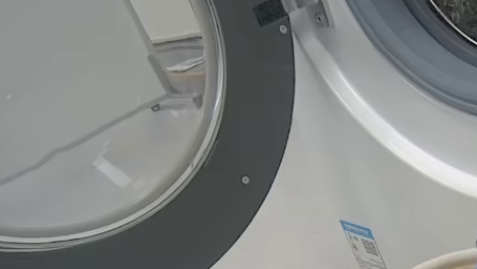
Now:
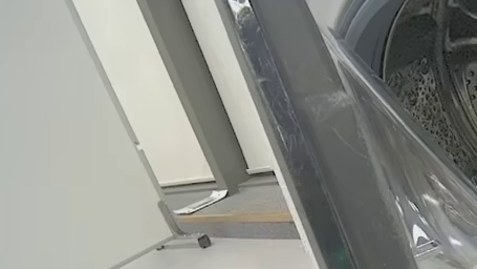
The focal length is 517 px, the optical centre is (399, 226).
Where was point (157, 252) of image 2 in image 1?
[151, 112]
